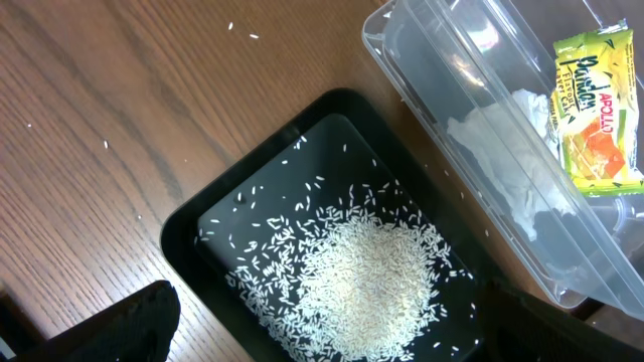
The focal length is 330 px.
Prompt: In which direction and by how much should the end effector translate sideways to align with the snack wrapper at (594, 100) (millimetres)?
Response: My estimate is 212 millimetres right.

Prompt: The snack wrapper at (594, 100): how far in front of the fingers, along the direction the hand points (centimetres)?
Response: Close to 18.7 centimetres.

